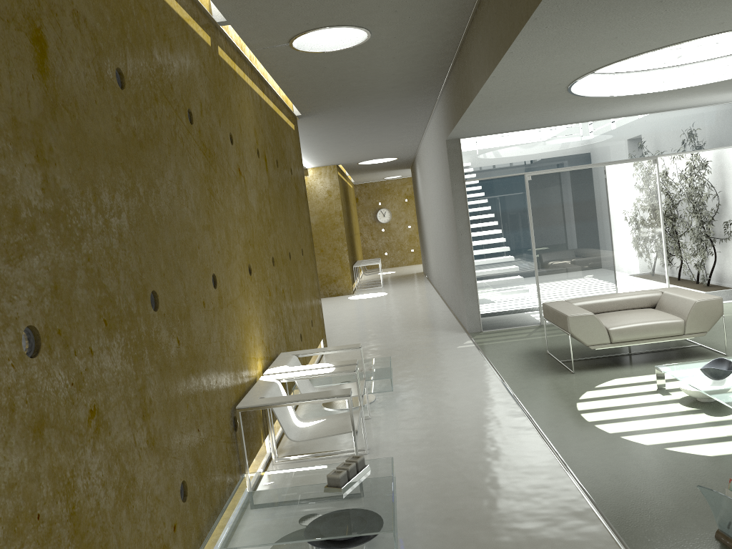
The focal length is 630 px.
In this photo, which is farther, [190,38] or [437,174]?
[437,174]

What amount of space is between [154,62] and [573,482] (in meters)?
3.33

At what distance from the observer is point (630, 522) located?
3230 mm

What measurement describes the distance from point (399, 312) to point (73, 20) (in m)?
9.77

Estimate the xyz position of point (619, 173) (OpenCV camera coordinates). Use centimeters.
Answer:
(345, -138, 862)

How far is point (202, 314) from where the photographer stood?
11.7 ft

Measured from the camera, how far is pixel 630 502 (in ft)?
11.3

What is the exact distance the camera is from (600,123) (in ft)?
28.3

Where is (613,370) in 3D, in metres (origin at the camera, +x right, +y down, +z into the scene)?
(2.37, 0.92, 6.07)

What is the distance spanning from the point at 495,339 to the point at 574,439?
12.6 ft

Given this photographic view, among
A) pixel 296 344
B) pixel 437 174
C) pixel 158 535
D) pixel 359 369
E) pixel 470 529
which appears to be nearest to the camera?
pixel 158 535

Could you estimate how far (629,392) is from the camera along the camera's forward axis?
5351mm

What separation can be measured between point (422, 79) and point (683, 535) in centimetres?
577

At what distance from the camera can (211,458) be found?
3.41 meters

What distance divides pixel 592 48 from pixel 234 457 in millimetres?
3652

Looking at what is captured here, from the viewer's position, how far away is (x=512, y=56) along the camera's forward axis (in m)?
4.40

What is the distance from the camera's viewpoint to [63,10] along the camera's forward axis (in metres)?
2.35

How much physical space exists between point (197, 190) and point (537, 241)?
19.7 ft

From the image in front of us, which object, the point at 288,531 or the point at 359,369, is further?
the point at 359,369

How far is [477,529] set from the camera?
3362 mm

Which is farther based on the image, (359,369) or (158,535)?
(359,369)

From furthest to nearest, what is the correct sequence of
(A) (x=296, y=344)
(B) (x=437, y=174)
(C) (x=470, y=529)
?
(B) (x=437, y=174) → (A) (x=296, y=344) → (C) (x=470, y=529)

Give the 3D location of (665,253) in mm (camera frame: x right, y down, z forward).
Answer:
(4097, -288, 8661)
